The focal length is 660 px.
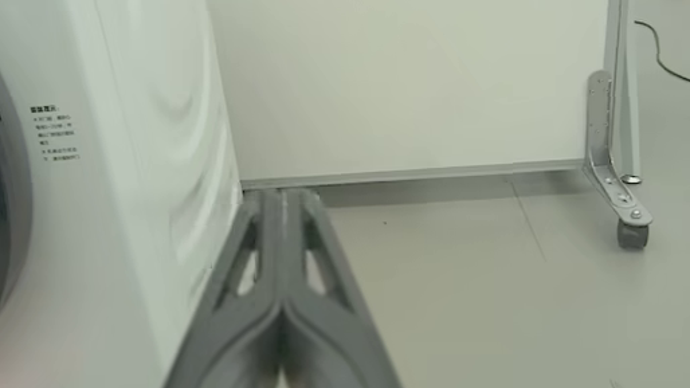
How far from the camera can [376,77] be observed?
1.03 m

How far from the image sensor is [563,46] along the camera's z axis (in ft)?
3.18

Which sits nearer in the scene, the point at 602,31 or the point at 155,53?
the point at 155,53

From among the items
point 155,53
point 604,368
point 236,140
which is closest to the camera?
point 155,53

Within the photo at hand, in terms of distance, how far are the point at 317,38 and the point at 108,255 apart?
0.58m

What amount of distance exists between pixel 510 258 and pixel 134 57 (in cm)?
67.1

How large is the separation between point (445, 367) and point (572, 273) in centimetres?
26.1

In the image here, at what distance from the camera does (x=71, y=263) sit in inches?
20.00

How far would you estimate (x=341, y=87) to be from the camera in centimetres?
104.0

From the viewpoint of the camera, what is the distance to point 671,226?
3.467ft

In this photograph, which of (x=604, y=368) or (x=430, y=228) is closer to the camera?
(x=604, y=368)

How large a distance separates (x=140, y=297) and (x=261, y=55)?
57.0 cm

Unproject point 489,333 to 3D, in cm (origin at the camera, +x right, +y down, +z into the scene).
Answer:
(18.1, 18.0, 87.9)

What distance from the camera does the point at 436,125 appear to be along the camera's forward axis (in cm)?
107.5

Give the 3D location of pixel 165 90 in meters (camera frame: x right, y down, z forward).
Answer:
(-0.175, -0.100, 0.625)

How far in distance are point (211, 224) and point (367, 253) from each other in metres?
0.36

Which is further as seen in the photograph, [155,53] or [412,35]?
[412,35]

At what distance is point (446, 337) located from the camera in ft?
2.88

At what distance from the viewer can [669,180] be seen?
1.18 metres

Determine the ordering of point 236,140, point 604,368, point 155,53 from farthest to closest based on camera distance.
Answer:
point 236,140, point 604,368, point 155,53

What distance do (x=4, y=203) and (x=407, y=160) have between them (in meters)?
0.76

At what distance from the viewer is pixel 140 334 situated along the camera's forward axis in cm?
54.3

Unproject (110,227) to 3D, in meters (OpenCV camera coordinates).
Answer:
(-0.183, 0.026, 0.496)
